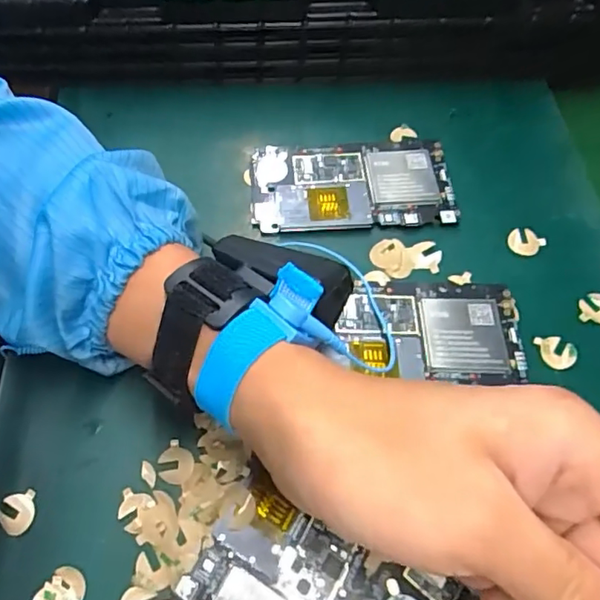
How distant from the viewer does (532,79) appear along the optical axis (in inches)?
16.67

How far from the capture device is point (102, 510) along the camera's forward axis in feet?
0.866

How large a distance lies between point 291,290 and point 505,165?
8.49 inches

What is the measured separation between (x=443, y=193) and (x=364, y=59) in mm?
121

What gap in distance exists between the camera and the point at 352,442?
18.6cm

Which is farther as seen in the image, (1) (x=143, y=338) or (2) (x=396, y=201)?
(2) (x=396, y=201)

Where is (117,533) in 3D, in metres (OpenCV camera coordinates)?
(-0.086, 0.108, 0.261)

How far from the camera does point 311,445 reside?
7.43 inches

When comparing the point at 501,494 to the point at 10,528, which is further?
the point at 10,528

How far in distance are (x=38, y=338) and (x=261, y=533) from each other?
0.137m

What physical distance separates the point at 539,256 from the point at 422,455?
21.4 centimetres

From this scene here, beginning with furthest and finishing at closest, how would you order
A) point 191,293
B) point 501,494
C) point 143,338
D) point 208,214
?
1. point 208,214
2. point 143,338
3. point 191,293
4. point 501,494

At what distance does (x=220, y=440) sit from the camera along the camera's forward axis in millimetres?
280

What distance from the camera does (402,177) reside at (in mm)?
358

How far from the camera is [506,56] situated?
1.324 ft

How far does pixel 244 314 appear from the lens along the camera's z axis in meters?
0.222

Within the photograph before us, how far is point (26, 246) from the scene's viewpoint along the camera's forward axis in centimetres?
25.7

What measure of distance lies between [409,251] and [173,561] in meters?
0.209

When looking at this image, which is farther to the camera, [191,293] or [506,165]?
[506,165]

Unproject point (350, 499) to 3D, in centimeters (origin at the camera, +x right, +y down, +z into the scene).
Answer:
(1.4, 6.0, 17.9)

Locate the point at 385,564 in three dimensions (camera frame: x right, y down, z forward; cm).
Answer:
(3.6, 11.5, 26.3)

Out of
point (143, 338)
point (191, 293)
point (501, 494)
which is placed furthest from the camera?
point (143, 338)

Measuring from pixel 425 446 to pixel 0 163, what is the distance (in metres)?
0.241
